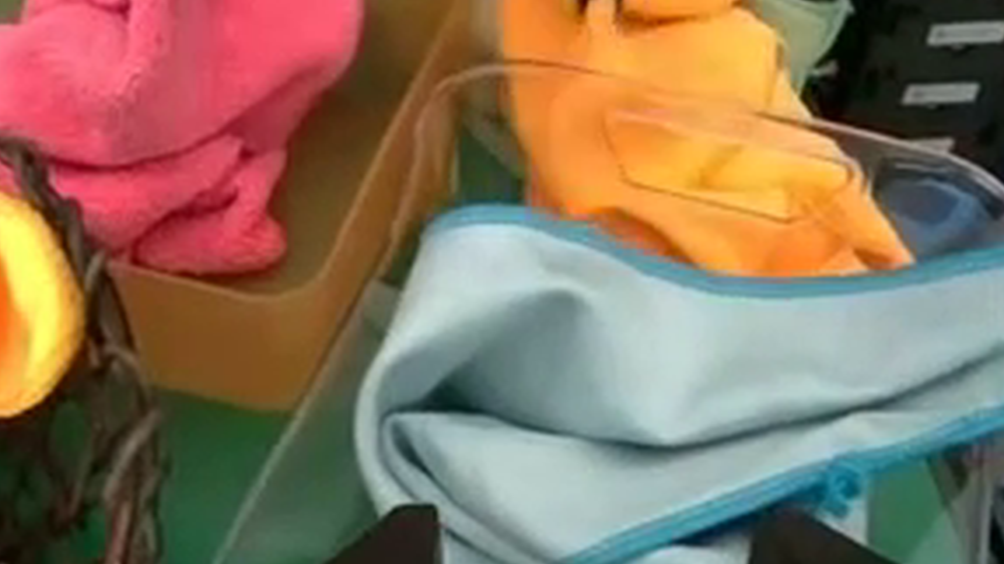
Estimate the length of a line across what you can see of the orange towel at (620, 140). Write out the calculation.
Physical span ≈ 10.0 cm
Opposite edges: (529, 182), (780, 68)
Apparent span = √((780 - 529)² + (182 - 68)²) = 276 px
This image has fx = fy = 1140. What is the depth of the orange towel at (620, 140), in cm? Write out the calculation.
Distance from the camera = focal length · physical span / apparent span = 1140 · 10.0 / 276 = 41.3 cm
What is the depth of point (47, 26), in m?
0.384
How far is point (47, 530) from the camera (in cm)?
34.4
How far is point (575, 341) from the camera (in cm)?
30.3
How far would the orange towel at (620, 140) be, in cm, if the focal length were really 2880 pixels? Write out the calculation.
Distance from the camera = focal length · physical span / apparent span = 2880 · 10.0 / 276 = 104.3 cm
